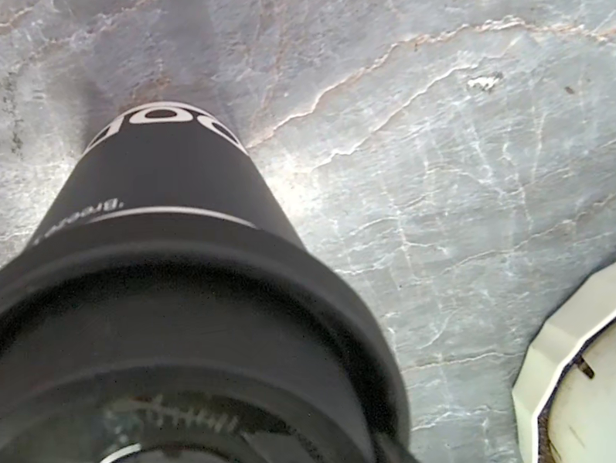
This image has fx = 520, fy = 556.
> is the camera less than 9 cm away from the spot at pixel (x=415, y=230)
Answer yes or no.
No.
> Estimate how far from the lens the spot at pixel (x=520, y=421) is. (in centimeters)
28.2 cm.
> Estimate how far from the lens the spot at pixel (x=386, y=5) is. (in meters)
0.180 m.
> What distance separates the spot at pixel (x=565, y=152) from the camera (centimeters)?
22.5 cm.
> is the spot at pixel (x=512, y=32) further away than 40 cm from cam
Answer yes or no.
No.
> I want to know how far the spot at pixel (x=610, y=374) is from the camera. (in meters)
0.261 m.
